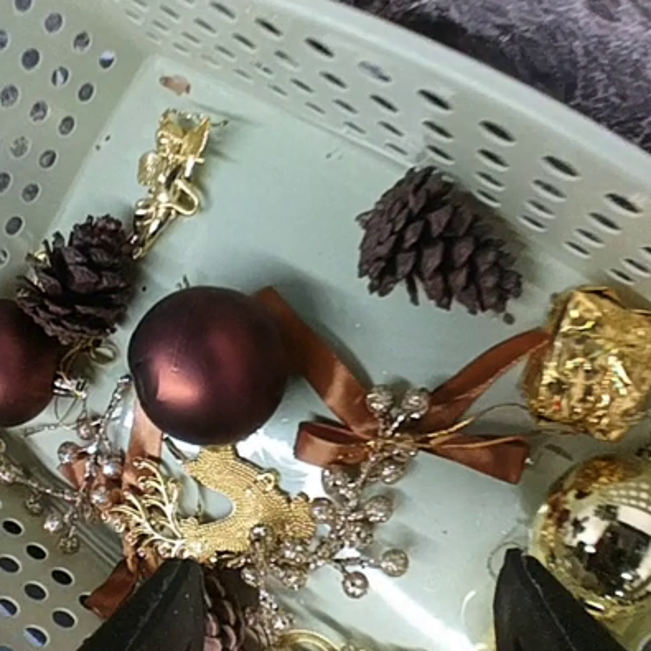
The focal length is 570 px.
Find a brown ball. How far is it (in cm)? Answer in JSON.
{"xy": [206, 350], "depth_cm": 14.8}
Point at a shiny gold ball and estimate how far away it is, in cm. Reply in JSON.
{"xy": [613, 523], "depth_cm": 12.9}
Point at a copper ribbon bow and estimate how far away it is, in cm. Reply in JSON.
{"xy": [323, 444], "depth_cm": 17.3}
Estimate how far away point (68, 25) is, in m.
0.16
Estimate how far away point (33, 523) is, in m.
0.19
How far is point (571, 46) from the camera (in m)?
0.17
